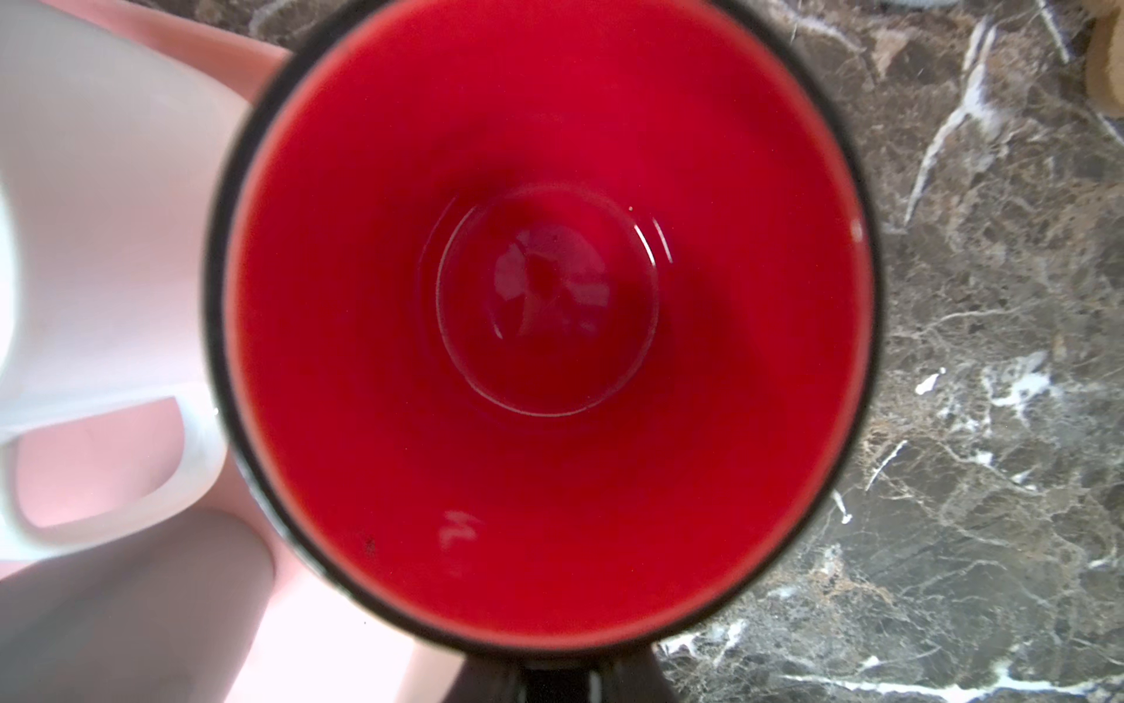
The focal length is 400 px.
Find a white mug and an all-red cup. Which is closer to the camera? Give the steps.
White mug: at (119, 125), depth ~ 7.6 cm
All-red cup: at (544, 257), depth ~ 12.7 cm
Depths: 7.6 < 12.7
Closer: white mug
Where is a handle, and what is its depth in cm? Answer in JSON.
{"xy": [150, 508], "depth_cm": 12.4}
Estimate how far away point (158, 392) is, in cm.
10.3
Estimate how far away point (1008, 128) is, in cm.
15.6
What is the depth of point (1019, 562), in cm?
19.7
